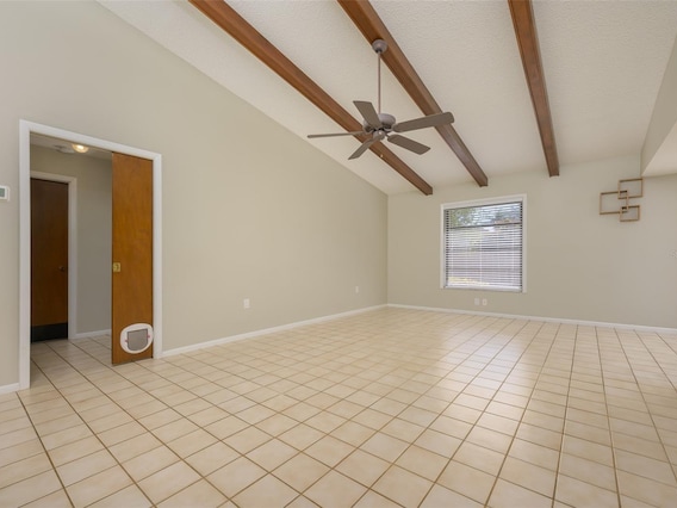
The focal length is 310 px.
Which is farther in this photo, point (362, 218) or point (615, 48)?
point (362, 218)

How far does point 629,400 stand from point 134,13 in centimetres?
570

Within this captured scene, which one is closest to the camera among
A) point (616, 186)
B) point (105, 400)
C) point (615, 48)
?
point (105, 400)

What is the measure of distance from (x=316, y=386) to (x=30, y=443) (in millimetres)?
1880

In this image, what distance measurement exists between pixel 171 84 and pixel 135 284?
91.0 inches

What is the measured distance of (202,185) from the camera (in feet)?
12.7

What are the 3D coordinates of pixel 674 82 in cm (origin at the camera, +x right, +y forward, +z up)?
(310, 299, 158)

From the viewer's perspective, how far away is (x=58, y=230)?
4316 millimetres

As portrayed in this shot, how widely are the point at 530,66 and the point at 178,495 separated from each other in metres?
4.36

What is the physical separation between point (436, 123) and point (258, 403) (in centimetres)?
279

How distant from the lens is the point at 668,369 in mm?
3215

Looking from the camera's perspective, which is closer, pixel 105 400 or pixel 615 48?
pixel 105 400

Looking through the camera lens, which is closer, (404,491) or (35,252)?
(404,491)

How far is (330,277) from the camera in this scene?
19.1ft

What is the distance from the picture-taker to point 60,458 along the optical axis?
5.62 feet

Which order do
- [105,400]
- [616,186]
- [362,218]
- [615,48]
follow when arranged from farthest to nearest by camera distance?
[362,218] > [616,186] > [615,48] > [105,400]

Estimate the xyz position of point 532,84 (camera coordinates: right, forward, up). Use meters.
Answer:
(2.05, 3.40, 1.80)

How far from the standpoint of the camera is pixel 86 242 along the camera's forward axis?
14.4 feet

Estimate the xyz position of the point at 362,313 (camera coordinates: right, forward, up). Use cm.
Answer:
(50, 654, -123)

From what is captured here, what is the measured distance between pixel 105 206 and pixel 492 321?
21.3 feet

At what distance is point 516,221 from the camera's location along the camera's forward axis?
5886 mm

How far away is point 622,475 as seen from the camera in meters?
1.65

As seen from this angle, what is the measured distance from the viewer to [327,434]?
1980mm
